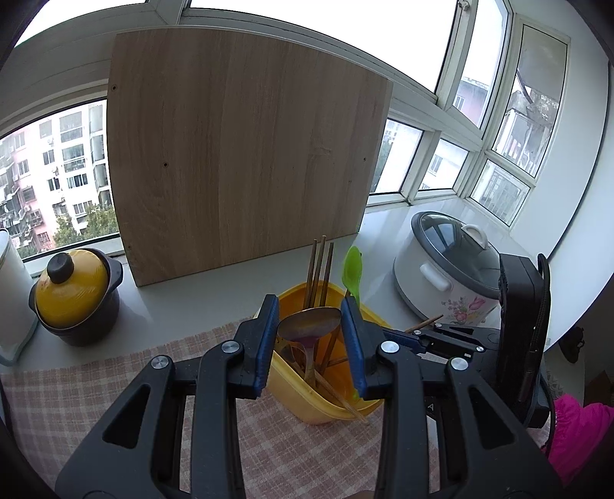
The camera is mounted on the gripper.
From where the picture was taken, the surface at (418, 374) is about 6.3 centimetres away.
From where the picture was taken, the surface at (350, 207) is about 57.3 centimetres away.
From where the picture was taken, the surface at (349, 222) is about 59.9 centimetres away.
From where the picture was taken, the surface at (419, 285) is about 40.2 centimetres away.
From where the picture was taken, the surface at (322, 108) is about 38.3 centimetres away.
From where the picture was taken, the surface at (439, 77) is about 63.2 centimetres away.
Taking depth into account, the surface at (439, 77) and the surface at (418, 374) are 99.5 centimetres apart.
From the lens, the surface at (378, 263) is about 56.0 centimetres away.
